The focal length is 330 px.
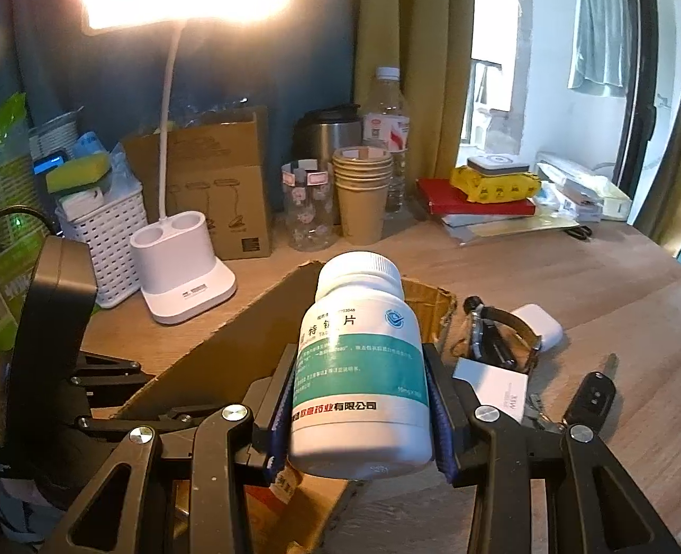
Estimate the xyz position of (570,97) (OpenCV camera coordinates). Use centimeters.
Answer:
(172.7, -135.8, 173.7)

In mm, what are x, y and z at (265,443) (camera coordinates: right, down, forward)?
(-19, 41, 72)

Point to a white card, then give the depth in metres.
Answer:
[497, 386], 0.201 metres

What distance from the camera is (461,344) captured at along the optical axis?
0.268 metres

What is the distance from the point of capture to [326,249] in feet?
1.372

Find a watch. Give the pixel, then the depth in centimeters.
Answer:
(478,334), 23.5 centimeters

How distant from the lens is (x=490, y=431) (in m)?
0.068

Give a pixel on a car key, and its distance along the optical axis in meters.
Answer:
(596, 396), 0.186 meters

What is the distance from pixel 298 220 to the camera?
387 mm

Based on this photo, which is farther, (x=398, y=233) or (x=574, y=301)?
(x=398, y=233)

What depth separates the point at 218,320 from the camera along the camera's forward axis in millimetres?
308

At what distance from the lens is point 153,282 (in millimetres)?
313

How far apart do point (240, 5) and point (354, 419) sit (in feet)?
0.864

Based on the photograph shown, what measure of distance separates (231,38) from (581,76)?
1.875m

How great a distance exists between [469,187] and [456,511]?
0.418 m

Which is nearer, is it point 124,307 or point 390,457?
point 390,457

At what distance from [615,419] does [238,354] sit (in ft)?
1.005

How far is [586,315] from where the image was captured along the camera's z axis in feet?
0.928

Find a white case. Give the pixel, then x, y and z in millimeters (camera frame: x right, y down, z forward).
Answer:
[539, 322], at (181, 43, 257)

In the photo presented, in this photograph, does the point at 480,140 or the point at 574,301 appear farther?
the point at 480,140

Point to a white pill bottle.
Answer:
(357, 364)

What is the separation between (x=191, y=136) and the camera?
0.292m
